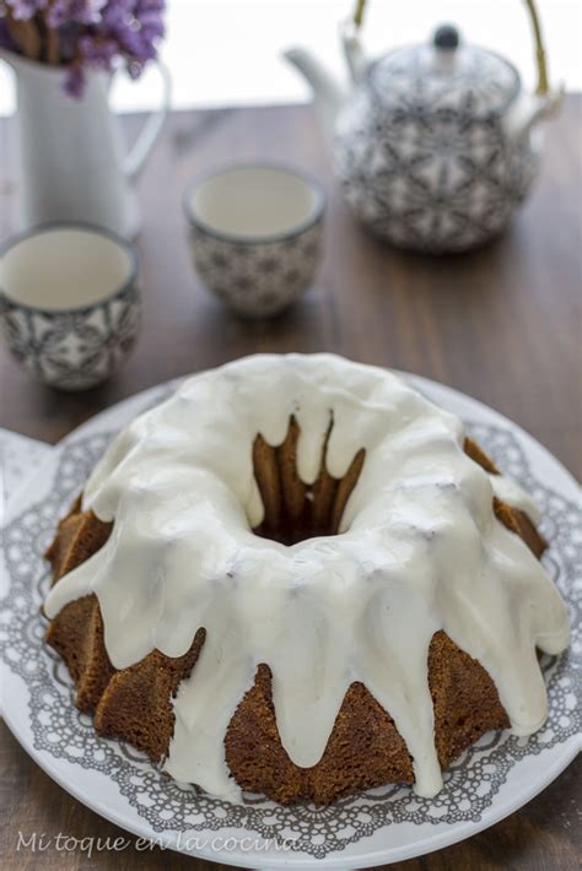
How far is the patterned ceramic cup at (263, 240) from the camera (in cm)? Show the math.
Edge pixels: (256, 163), (257, 318)
True size ≈ 9.0 cm
Size in the image = sqrt((257 - 256)^2 + (318 - 163)^2) = 155 px
Focal length ≈ 1690 px
Depth = focal length * true size / size in the image = 1690 * 9.0 / 155 = 98.1 cm
